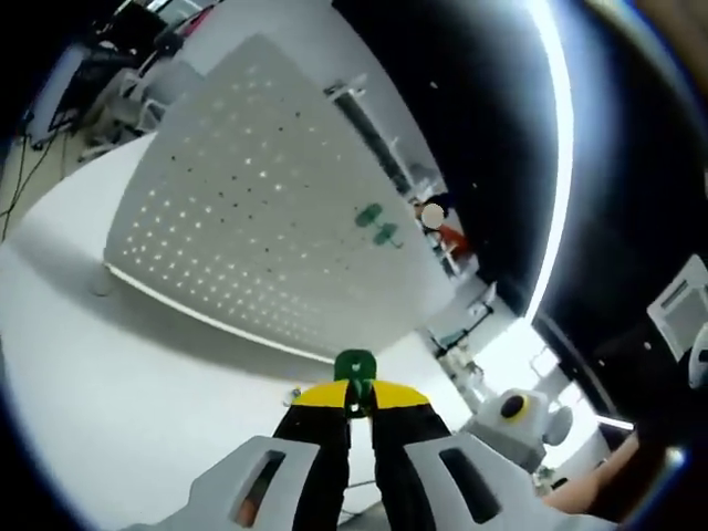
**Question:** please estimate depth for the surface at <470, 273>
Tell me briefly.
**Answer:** 4.73 meters, roughly.

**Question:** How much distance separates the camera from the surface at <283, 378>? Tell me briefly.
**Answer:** Close to 0.40 meters.

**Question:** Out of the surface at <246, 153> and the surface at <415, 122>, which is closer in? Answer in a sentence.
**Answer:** The surface at <246, 153> is nearer the lens.

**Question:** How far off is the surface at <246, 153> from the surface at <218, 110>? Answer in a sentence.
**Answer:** I'd say 0.06 meters.

